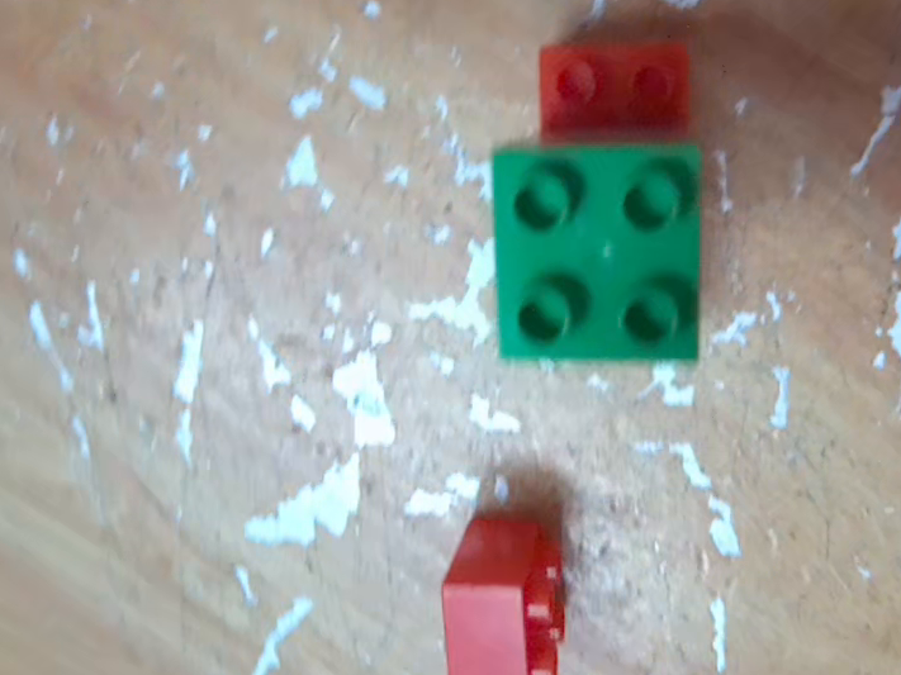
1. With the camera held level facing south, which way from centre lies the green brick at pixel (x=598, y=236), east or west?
west
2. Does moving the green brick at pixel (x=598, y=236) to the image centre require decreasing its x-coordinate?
yes
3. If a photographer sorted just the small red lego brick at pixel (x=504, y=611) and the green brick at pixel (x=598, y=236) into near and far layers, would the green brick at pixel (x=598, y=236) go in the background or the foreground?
the foreground
